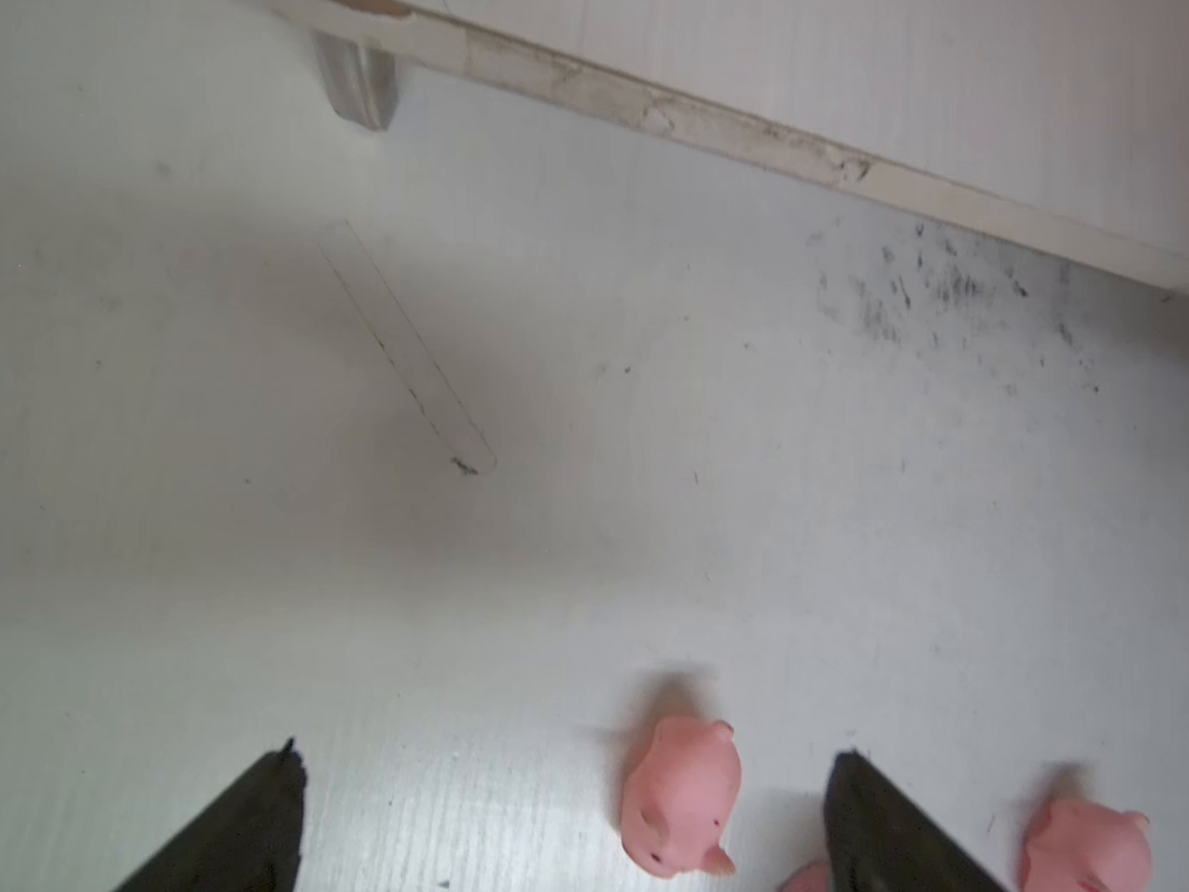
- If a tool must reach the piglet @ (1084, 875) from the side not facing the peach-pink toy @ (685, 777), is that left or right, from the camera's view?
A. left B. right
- B
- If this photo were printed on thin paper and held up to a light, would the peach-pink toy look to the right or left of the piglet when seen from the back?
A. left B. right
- B
